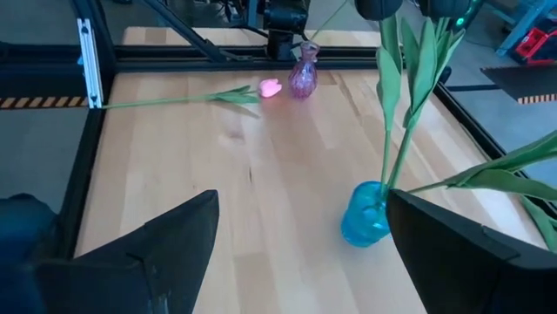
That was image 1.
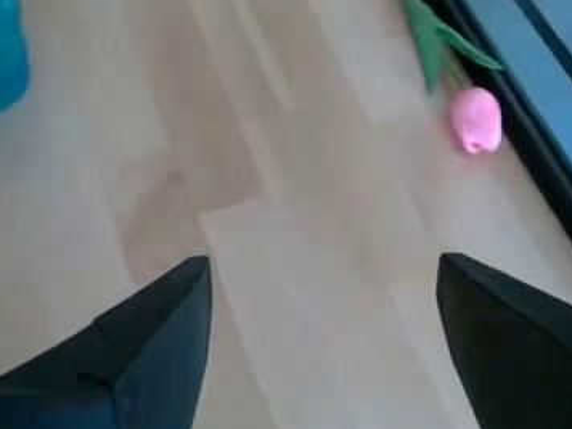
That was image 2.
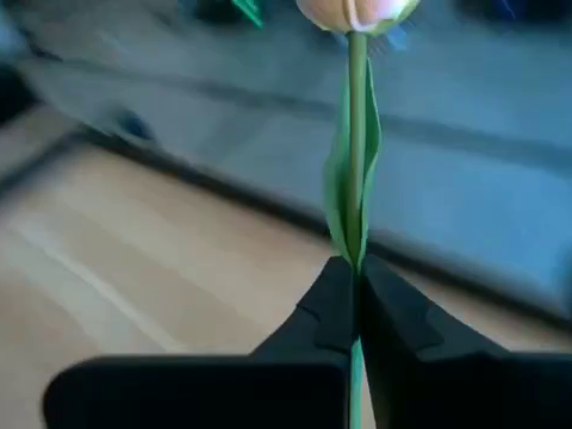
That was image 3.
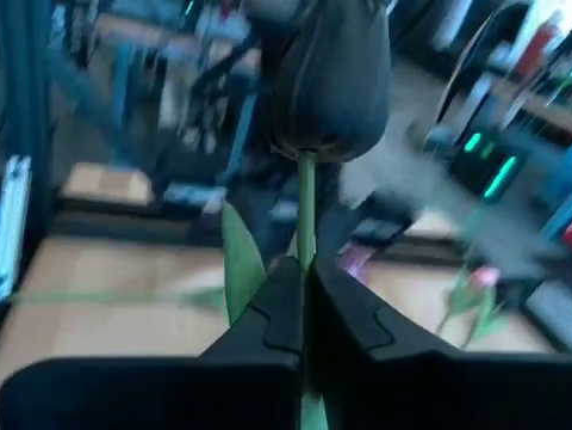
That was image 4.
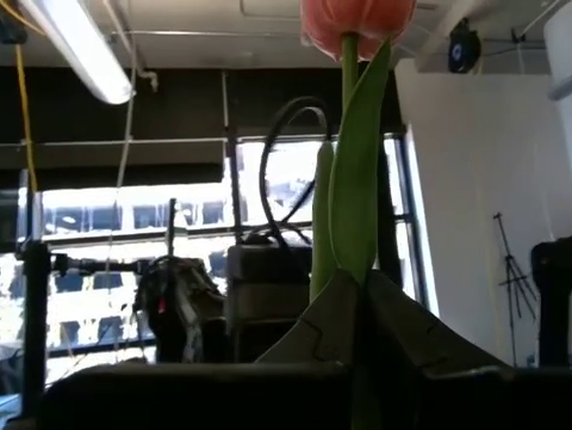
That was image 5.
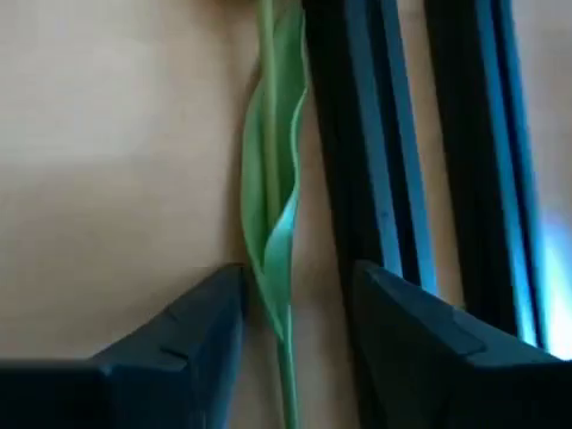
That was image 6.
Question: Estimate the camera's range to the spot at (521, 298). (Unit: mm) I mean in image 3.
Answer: approx. 275 millimetres

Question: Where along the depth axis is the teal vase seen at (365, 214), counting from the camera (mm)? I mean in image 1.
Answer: approx. 351 millimetres

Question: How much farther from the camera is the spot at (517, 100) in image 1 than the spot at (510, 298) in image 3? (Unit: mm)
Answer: 2053 millimetres

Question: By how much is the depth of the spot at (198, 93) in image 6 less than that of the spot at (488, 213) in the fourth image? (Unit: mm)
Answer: 3158 millimetres

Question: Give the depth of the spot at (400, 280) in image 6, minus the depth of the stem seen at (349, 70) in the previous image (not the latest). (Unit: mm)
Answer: -28 millimetres

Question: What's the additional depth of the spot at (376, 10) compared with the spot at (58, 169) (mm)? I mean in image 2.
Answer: approx. 112 millimetres

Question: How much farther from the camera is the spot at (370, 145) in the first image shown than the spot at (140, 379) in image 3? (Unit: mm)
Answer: 503 millimetres

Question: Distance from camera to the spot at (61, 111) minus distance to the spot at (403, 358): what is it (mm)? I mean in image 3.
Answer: approx. 588 millimetres

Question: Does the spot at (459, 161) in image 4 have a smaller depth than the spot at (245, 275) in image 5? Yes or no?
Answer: no

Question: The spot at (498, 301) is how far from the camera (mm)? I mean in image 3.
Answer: approx. 278 millimetres

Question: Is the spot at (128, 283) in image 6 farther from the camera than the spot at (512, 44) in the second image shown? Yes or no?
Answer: no

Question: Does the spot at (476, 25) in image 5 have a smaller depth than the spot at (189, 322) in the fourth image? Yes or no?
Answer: no

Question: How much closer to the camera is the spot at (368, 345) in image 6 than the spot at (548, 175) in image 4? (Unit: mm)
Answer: 3119 millimetres

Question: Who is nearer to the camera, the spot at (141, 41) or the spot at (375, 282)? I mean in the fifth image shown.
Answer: the spot at (375, 282)

